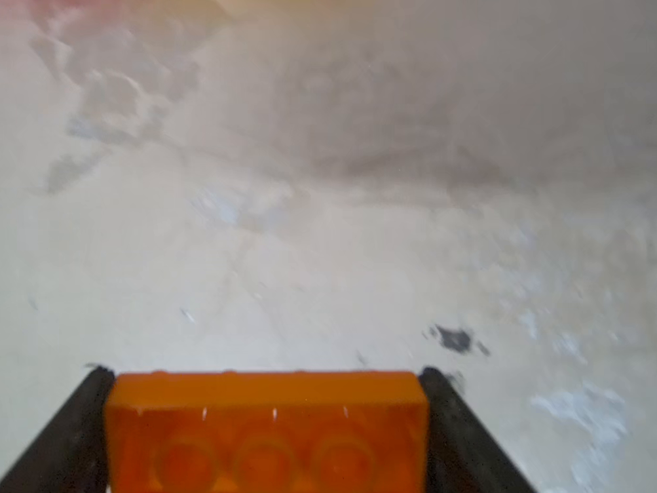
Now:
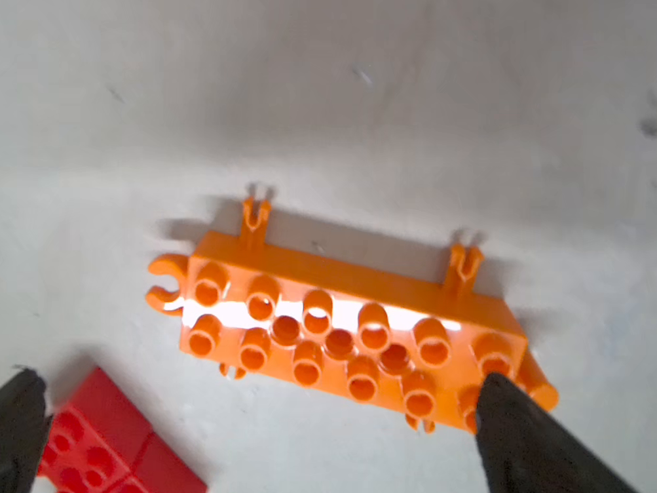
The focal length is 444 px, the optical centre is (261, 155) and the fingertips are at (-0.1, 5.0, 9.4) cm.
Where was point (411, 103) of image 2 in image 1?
[216, 336]
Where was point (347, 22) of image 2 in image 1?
[179, 280]
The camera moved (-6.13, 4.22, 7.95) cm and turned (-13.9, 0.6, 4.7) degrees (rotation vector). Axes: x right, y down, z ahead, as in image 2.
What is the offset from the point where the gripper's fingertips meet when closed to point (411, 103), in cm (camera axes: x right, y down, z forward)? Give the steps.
Match in image 1: (216, 336)
Lens distortion: small
With the camera's turn undone = (216, 336) rotated by (13.9, -0.6, -4.7) degrees = (224, 223)
Parallax in x = 224 - 411 = -187 px
Pixels from centre = 224 - 261 = -37 px
Depth = (focal length * move right - pixels from centre * move ahead) / parallax = (444 * (-6.13) - (-37) * 7.95) / (-187) = (-2721.72 - (-294.15)) / (-187) = -2427.57 / (-187) = 13.0 cm
Right of the camera = (x - centre x) * depth / focal length = (411 - 261) * 13.0 / 444 = 4.4 cm
Down from the camera = (y - centre y) * depth / focal length = (103 - 155) * 13.0 / 444 = -1.5 cm
Offset = (right, down, depth) - fingertips = (4.4, -1.5, 13.0) - (-0.1, 5.0, 9.4) = (4.5, -6.5, 3.6) cm
Would closing now pinch that exact spot? no
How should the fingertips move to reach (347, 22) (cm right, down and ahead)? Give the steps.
Match in image 1: (179, 280)
Lens distortion: small
With the camera's turn undone = (179, 280) rotated by (13.9, -0.6, -4.7) degrees = (183, 176)
Parallax in x = 183 - 347 = -164 px
Pixels from centre = 183 - 261 = -78 px
Depth = (focal length * move right - pixels from centre * move ahead) / parallax = (444 * (-6.13) - (-78) * 7.95) / (-164) = (-2721.72 - (-620.1)) / (-164) = -2101.62 / (-164) = 12.8 cm
Right of the camera: about 2.5 cm
Down from the camera: about -3.6 cm
Offset = (right, down, depth) - fingertips = (2.5, -3.6, 12.8) - (-0.1, 5.0, 9.4) = (2.6, -8.6, 3.4) cm
Would closing now pinch that exact spot? no
